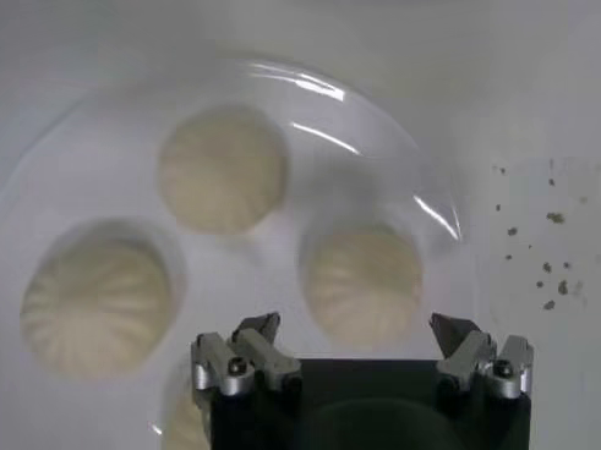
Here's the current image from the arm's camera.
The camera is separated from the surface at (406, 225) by 29.0 centimetres.
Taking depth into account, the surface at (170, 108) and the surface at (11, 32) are 13.0 centimetres apart.
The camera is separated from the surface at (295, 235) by 28.9 centimetres.
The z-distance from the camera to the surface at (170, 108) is 27.9 centimetres.
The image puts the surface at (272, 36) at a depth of 30.9 centimetres.
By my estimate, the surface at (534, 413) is 28.5 centimetres from the camera.
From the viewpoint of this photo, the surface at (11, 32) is 30.0 centimetres away.
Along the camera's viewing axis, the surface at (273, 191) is 29.1 centimetres out.
